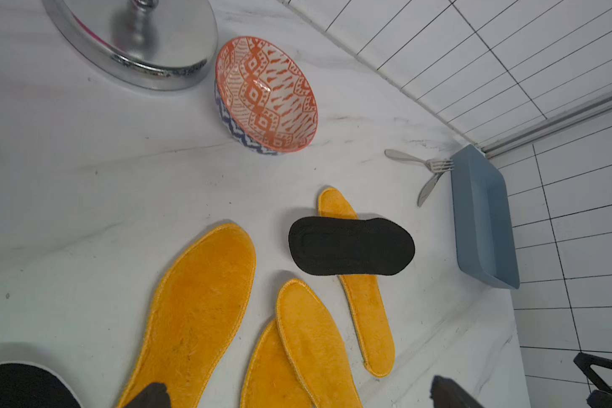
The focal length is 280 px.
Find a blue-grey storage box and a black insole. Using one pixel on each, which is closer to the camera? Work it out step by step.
Blue-grey storage box: at (474, 250), depth ≈ 53.1 cm
Black insole: at (336, 246), depth ≈ 35.3 cm
Depths: 35.3 < 53.1
Answer: black insole
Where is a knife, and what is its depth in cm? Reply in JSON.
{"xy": [426, 190], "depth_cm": 54.3}
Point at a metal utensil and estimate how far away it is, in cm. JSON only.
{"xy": [437, 164], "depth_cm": 58.6}
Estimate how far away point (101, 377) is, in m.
0.20
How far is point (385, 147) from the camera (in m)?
0.49
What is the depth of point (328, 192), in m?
0.38
